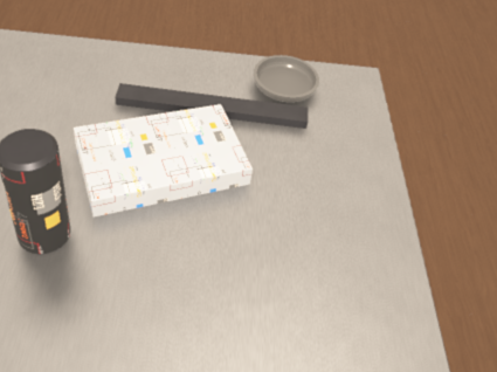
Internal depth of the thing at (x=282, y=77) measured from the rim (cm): 1.4
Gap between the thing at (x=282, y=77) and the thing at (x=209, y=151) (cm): 7.9
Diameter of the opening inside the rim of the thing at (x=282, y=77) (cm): 8.5
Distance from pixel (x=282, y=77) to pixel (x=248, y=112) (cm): 10.6
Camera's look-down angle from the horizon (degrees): 49
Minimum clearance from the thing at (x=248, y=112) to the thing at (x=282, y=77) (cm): 1.1
